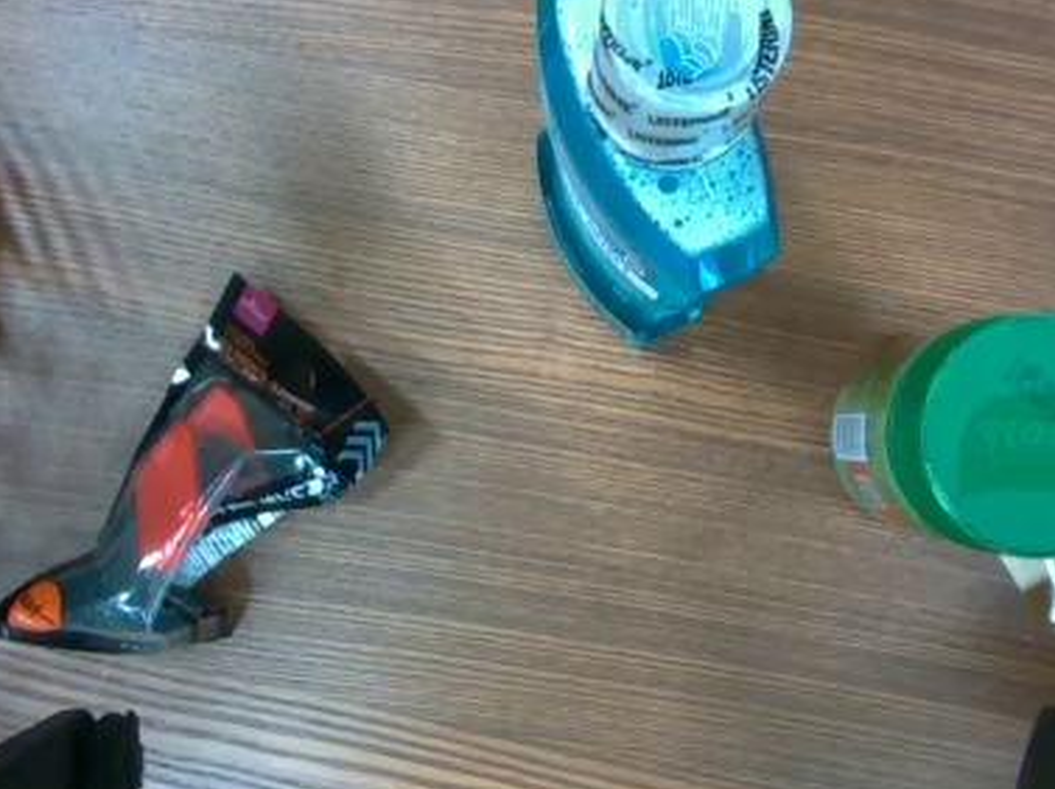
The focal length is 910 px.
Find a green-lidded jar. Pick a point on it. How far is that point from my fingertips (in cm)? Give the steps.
Where the fingertips would meet: pixel (560, 759), depth ≈ 9.5 cm
Green-lidded jar: pixel (1000, 432), depth ≈ 23.6 cm
Forward = object depth - fingertip depth = 23.6 - 9.5 = 14.1 cm
Right of the fingertips ≈ 11.3 cm
Down from the fingertips ≈ -3.5 cm
Total distance = √(forward² + right² + down²) = √(14.1² + 11.3² + (-3.5)²) = 18.4 cm
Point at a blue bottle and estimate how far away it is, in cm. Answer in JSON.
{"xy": [664, 18], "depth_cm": 14.4}
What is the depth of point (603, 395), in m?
0.319
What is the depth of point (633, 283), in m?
0.246
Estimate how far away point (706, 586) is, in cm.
32.0
